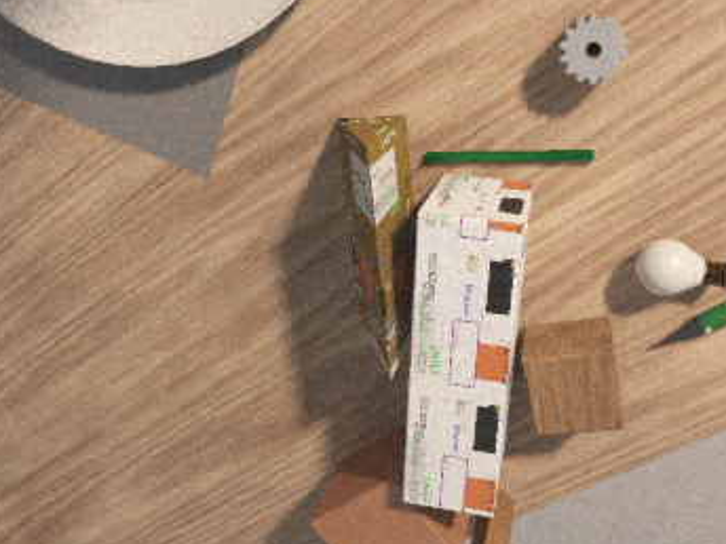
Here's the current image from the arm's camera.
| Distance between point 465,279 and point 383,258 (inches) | 1.4 inches |
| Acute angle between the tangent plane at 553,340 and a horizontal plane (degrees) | 90 degrees |
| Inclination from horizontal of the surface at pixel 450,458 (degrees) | 0 degrees |
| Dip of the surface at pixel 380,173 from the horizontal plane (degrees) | 89 degrees |
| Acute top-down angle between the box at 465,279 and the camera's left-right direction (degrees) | 89 degrees |
